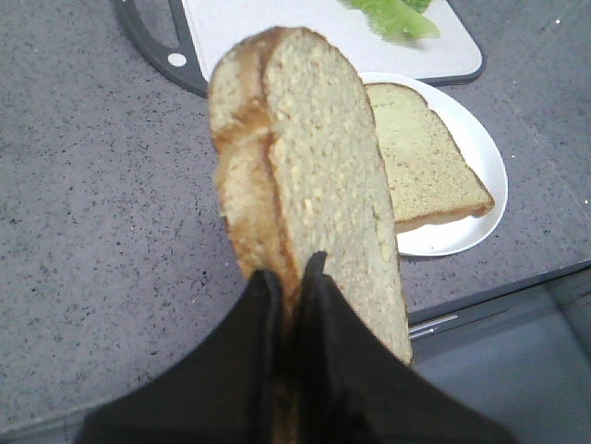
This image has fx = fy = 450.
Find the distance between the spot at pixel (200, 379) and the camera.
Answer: About 69 mm
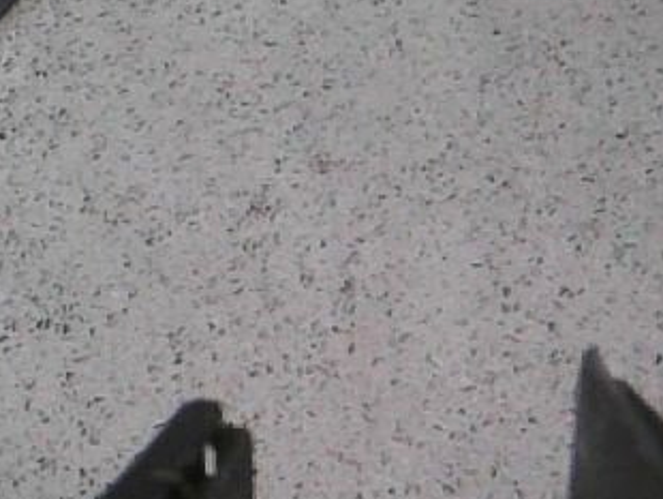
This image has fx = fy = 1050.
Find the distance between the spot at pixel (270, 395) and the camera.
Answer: About 266 mm
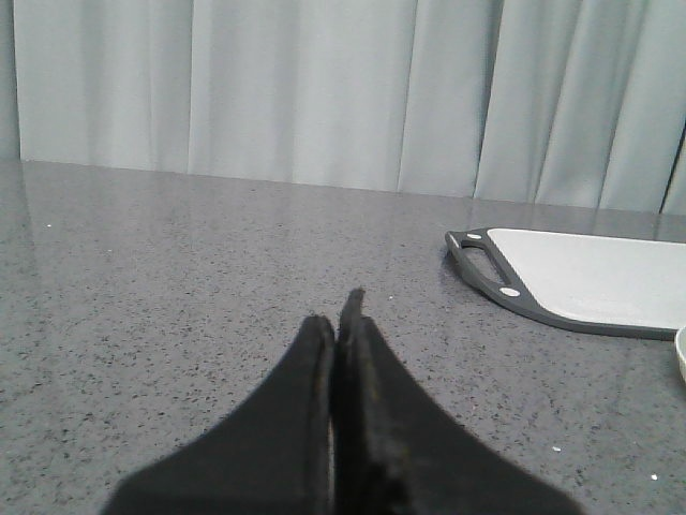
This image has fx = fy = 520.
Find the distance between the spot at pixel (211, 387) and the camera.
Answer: About 288 mm
